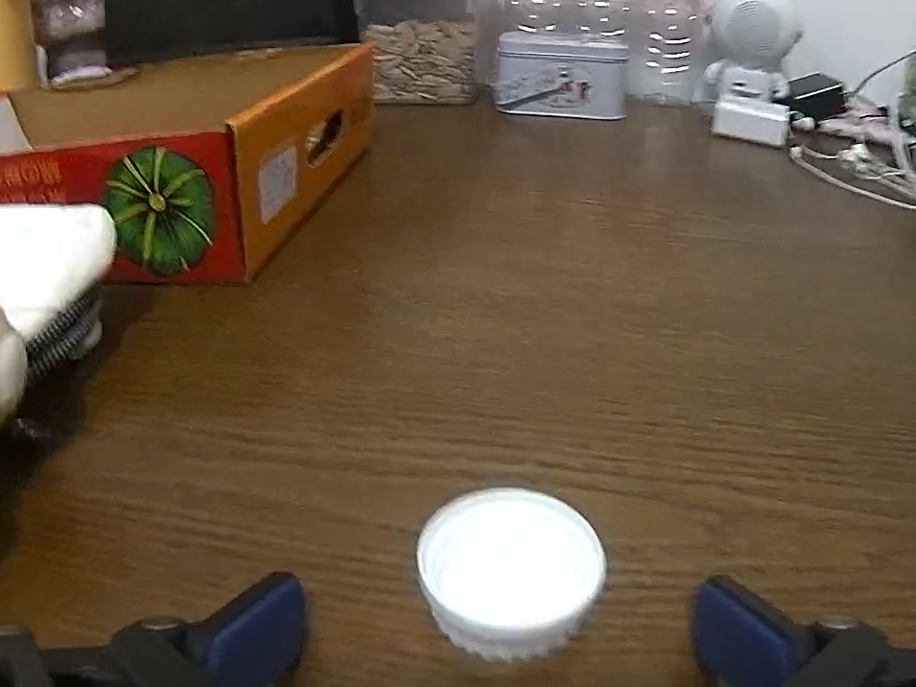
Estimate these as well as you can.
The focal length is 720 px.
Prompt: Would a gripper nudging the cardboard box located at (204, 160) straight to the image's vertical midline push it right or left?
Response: Right

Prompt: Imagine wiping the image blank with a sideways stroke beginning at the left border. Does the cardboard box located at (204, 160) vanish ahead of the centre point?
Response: Yes

